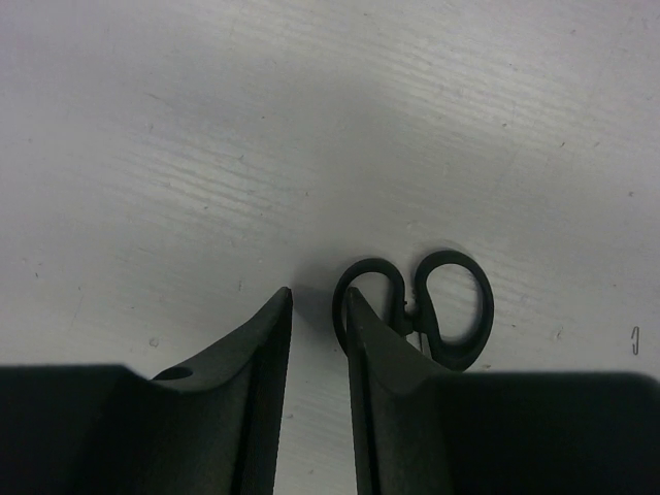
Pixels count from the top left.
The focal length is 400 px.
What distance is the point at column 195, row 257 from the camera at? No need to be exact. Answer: Roughly 15 centimeters.
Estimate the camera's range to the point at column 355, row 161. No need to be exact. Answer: Roughly 14 centimeters.
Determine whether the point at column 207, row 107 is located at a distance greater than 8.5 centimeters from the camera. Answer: Yes.
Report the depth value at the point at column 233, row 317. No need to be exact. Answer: Roughly 16 centimeters.
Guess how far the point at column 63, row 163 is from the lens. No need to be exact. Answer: Roughly 14 centimeters.
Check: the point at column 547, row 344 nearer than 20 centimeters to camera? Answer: Yes.
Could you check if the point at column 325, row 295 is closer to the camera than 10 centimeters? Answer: No.
